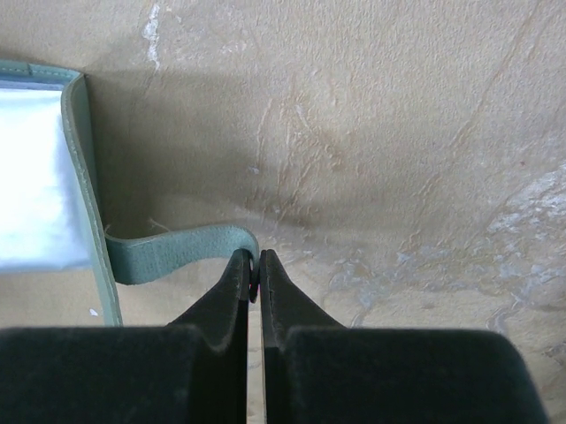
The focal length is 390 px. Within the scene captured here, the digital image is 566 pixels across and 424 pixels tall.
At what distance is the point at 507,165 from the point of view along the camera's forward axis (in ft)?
0.446

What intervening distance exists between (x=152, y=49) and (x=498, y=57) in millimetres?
119

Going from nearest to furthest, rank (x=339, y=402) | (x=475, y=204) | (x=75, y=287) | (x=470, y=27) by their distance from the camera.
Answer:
(x=339, y=402), (x=470, y=27), (x=475, y=204), (x=75, y=287)

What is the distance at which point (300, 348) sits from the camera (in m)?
0.035

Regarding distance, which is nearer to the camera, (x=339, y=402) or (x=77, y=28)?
(x=339, y=402)

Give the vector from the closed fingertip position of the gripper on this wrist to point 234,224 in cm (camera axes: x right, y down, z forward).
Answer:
(-1.1, -1.2, 2.2)

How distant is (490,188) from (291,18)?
9.1 cm

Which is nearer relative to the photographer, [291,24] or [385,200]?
[291,24]

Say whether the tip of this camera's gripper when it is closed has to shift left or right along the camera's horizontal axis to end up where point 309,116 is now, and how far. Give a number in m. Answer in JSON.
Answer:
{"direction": "right", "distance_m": 0.021}

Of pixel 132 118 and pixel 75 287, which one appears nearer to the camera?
pixel 132 118

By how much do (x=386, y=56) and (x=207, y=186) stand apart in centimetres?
8.6

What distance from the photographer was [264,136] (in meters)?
0.150

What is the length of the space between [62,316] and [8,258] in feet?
0.248

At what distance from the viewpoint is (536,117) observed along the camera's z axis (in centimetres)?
12.7

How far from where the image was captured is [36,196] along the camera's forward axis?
0.516 ft

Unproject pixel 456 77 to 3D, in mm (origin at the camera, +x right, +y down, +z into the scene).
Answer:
(56, -43, 127)

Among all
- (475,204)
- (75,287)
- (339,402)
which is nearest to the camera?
(339,402)

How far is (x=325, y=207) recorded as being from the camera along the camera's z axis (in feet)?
0.518

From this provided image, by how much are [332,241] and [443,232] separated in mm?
43

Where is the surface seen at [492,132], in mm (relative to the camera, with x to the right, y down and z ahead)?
(70, -26, 132)

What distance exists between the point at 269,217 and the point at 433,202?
65 mm

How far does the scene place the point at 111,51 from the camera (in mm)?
147

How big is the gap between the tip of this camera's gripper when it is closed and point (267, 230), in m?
0.022

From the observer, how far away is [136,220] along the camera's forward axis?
18.2 centimetres

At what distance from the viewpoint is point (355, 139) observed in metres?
0.143

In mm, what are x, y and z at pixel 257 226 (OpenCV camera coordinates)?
(-11, 6, 169)

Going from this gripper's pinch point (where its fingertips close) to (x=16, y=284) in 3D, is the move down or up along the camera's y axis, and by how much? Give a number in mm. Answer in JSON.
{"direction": "down", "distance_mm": 28}
